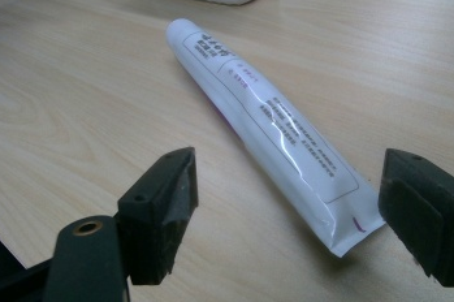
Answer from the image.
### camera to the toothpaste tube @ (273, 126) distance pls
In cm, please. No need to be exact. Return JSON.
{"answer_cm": 14}

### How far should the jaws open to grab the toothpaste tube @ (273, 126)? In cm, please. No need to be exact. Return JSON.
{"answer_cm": 3}

